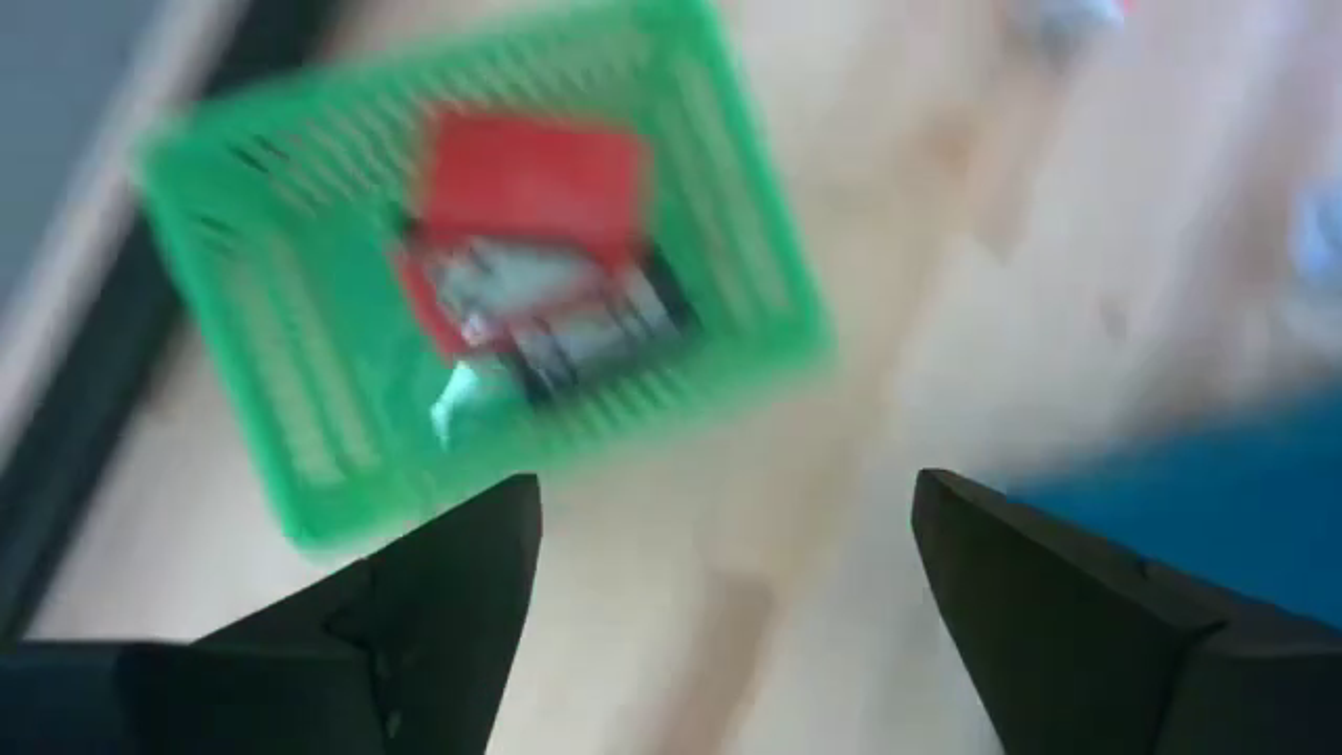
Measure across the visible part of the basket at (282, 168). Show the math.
Real size ≈ 14.9 cm
Opposite edges: (210, 351), (759, 149)
Size in the image = √((759 − 210)² + (351 − 149)²) = 585 px
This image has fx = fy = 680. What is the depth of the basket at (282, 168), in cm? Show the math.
Distance = focal length × real size ÷ size in the image = 680 × 14.9 ÷ 585 = 17.3 cm
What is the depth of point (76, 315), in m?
0.196
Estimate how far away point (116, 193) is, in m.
0.211
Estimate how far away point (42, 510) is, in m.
0.201
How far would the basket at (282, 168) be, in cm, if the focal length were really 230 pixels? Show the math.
Distance = focal length × real size ÷ size in the image = 230 × 14.9 ÷ 585 = 5.9 cm
